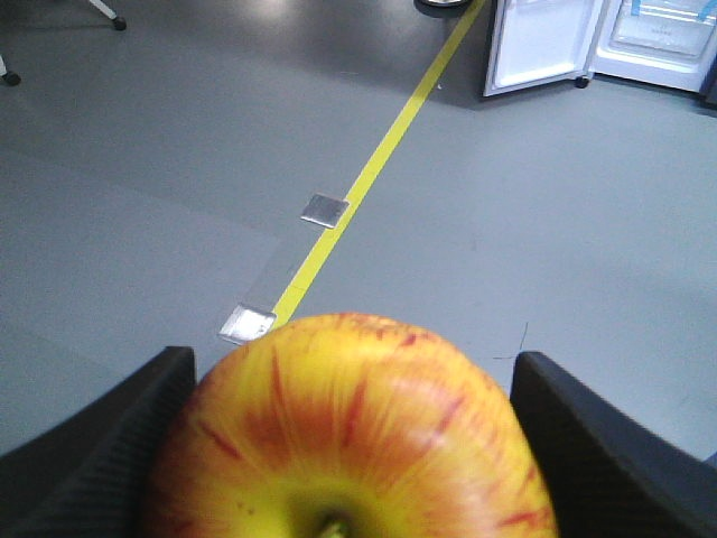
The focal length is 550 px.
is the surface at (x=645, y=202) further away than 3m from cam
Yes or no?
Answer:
no
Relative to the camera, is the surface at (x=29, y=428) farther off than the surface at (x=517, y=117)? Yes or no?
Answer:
no
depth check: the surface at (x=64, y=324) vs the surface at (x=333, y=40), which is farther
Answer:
the surface at (x=333, y=40)
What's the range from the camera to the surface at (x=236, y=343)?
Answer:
1.41m
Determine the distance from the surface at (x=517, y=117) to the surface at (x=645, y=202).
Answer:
0.50m
